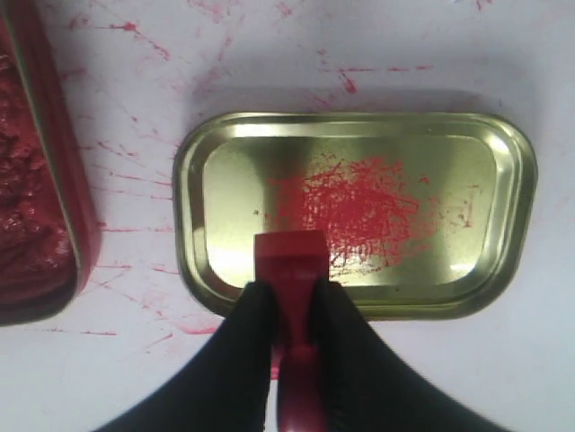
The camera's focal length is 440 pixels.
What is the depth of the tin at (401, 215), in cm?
17.6
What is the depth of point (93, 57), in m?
0.155
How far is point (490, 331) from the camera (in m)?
0.200
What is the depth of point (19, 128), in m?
0.155
